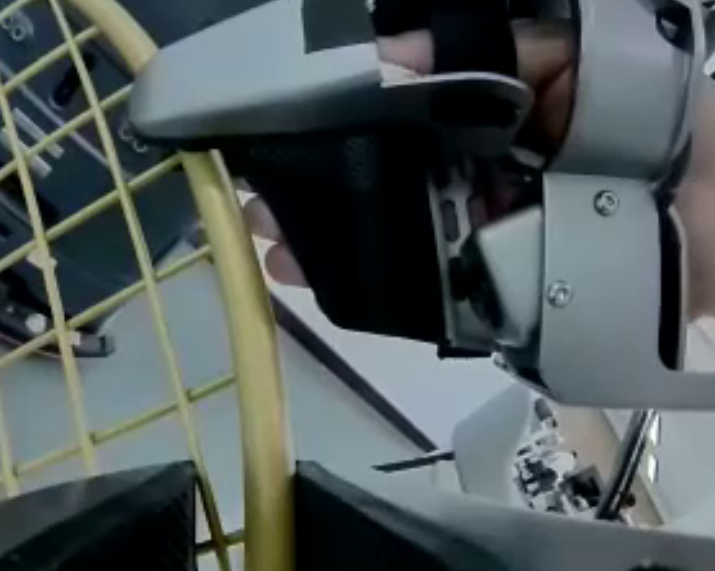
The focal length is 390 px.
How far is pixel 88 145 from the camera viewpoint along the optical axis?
43.9 centimetres

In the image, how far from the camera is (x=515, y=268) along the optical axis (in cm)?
11.1

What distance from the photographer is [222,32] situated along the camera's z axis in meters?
0.10

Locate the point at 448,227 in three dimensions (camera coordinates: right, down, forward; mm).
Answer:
(30, -19, 130)

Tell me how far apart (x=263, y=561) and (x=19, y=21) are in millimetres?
624

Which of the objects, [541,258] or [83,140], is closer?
[541,258]

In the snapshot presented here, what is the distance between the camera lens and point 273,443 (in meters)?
0.08

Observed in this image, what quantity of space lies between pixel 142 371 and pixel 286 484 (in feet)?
3.06

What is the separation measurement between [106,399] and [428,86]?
888 mm

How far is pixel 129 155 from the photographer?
466 mm

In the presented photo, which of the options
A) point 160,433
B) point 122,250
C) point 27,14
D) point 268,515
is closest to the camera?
point 268,515

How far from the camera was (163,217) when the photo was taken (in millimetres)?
562

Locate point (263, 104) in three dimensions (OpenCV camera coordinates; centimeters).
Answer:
(-2.4, -5.0, 9.8)

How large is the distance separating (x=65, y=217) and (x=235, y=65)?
22.80 inches

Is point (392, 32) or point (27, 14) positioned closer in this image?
point (392, 32)

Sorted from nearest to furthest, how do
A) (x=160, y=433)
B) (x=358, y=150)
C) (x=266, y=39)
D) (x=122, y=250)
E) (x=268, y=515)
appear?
(x=268, y=515) → (x=266, y=39) → (x=358, y=150) → (x=122, y=250) → (x=160, y=433)

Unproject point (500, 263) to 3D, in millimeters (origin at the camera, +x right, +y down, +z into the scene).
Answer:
(40, -6, 111)

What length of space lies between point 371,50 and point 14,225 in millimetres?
677

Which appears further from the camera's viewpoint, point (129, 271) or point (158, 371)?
point (158, 371)

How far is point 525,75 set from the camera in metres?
0.11

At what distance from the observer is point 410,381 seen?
209.8 centimetres

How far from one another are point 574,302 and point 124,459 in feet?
2.86

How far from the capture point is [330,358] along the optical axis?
6.224ft
